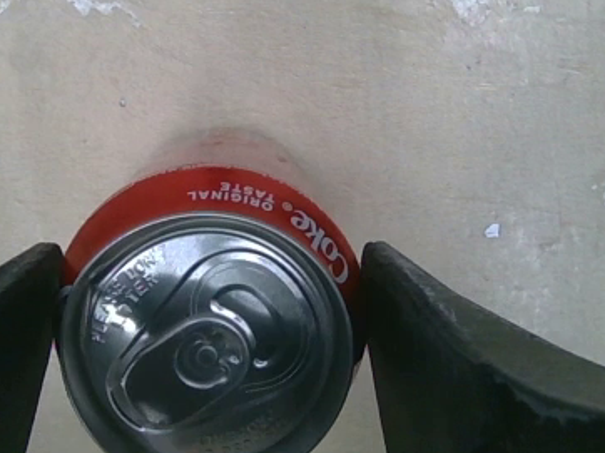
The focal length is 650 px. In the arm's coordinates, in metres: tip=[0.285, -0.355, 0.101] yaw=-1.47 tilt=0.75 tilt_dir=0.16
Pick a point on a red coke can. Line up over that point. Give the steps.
Red coke can: at (208, 353)
Where the gripper would land: (211, 258)
Gap right in the picture ~ 0.003 m
Gap up in the picture ~ -0.009 m
Picture right, in the arm's axes = (cos(yaw), sin(yaw)) = (cos(-1.47), sin(-1.47)) = (0.101, -0.995)
Picture up, in the arm's axes = (-sin(yaw), cos(yaw)) = (0.995, 0.101)
Move = gap right * picture right + gap up * picture up = 0.003 * (0.101, -0.995) + (-0.009) * (0.995, 0.101) = (-0.009, -0.004) m
Goal = tip + move = (0.285, -0.355) + (-0.009, -0.004) = (0.276, -0.359) m
Length of the move = sqrt((-0.009)**2 + (-0.004)**2) = 0.010 m
Lined up before moving (within 0.02 m)? 0.010 < 0.02, so yes
